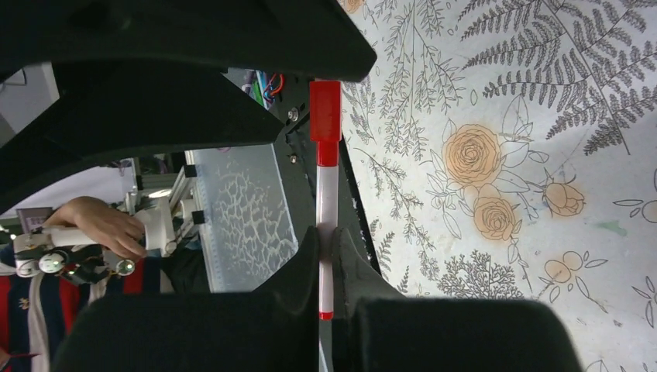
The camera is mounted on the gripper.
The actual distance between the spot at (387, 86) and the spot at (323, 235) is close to 6.8 inches.
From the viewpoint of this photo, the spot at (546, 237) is 7.1 inches away.
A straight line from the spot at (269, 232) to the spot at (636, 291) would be 15.1 inches long.
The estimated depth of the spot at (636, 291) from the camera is 6.0 inches.
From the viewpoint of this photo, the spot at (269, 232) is 18.2 inches away.
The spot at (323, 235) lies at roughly 5.0 inches from the camera.
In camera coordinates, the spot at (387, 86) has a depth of 10.3 inches.
